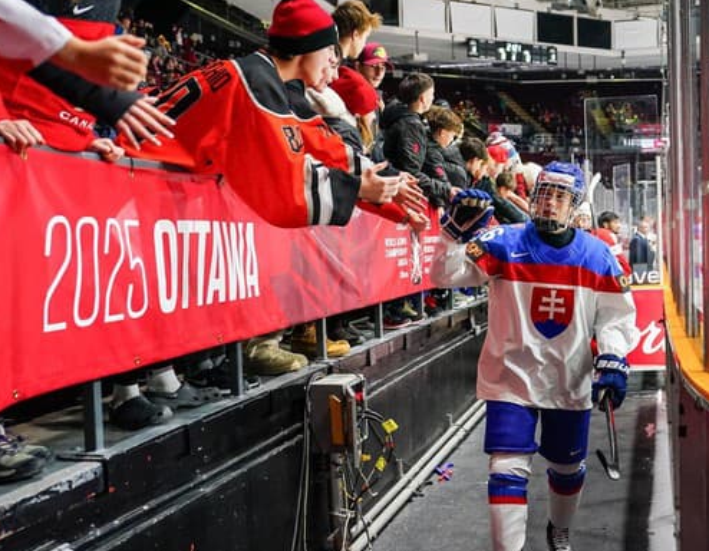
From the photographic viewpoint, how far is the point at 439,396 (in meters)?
6.12

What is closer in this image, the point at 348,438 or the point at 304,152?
the point at 304,152

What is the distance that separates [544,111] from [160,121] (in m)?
25.4

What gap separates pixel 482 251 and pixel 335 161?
978mm

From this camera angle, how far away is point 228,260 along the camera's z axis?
279 cm

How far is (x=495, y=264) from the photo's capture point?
3.78 m

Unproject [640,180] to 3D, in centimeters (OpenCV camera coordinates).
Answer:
(358, -119, 1116)

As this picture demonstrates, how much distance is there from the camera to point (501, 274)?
3781 mm

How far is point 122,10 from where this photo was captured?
19.4ft

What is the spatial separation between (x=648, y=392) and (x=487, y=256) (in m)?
5.22

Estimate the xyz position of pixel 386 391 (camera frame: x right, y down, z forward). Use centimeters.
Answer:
(17, 61, 469)

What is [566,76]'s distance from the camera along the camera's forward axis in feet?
84.6

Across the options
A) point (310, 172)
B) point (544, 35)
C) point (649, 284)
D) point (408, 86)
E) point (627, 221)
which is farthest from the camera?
point (544, 35)

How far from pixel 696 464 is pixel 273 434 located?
1507mm

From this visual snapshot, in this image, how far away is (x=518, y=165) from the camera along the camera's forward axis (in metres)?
9.76

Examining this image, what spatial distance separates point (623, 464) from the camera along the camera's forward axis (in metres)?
5.72

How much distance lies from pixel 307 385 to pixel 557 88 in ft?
79.8

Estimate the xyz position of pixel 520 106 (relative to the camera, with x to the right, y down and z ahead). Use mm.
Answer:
(4837, -4916, 26185)

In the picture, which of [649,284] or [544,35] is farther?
[544,35]

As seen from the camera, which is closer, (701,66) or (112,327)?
(112,327)

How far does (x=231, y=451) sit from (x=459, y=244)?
1.40 m

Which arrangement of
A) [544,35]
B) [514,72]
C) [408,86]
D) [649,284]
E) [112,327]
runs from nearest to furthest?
1. [112,327]
2. [408,86]
3. [649,284]
4. [544,35]
5. [514,72]

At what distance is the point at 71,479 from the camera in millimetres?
2030
